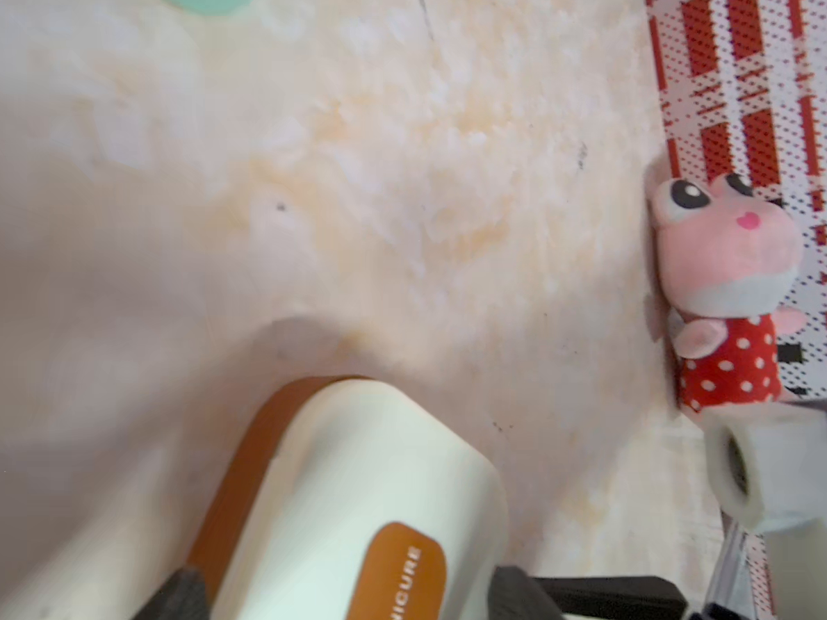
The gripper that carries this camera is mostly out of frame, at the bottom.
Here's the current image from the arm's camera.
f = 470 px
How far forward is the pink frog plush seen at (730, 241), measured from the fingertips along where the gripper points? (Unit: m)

0.267 meters.

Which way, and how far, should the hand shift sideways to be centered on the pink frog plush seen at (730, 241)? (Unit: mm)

Right by 279 millimeters.

